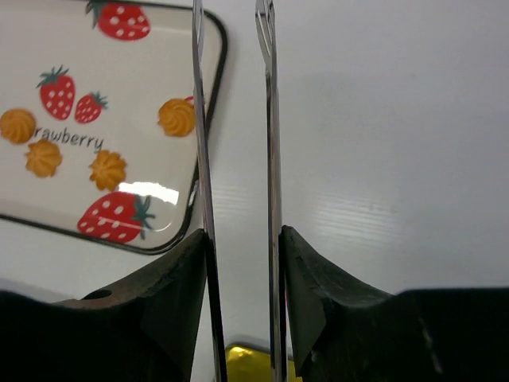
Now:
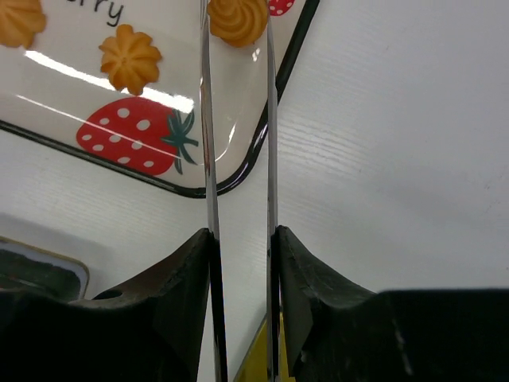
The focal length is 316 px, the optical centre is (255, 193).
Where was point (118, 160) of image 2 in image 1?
[102, 235]
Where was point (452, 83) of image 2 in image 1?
[334, 135]
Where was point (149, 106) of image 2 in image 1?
[122, 196]
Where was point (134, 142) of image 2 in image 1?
[113, 223]
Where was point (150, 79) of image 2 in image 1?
[120, 179]
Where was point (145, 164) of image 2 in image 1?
[120, 236]
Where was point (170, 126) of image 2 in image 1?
[135, 207]
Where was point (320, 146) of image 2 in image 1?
[242, 202]
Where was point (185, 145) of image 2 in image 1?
[146, 218]
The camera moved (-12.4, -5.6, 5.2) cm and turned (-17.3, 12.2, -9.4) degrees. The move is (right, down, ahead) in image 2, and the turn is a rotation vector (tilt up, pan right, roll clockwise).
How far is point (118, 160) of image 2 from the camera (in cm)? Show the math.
In image 1: (102, 235)
Lens distortion: small
Without the rotation = (102, 235) rotated by (17.3, -12.2, 9.4) degrees = (6, 102)
Parallax in x = 6 - 118 = -112 px
Pixels from centre = 6 - 255 = -249 px
Depth = (focal length * move right - pixels from centre * move ahead) / parallax = (316 * (-12.4) - (-249) * 5.2) / (-112) = (-3918.4 - (-1294.8)) / (-112) = -2623.6 / (-112) = 23.4 cm
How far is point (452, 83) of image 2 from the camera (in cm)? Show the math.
In image 1: (334, 135)
Lens distortion: small
Without the rotation = (334, 135) rotated by (17.3, -12.2, 9.4) degrees = (286, 41)
Parallax in x = 286 - 452 = -166 px
Pixels from centre = 286 - 255 = 31 px
Depth = (focal length * move right - pixels from centre * move ahead) / parallax = (316 * (-12.4) - 31 * 5.2) / (-166) = (-3918.4 - 161.2) / (-166) = -4079.6 / (-166) = 24.6 cm
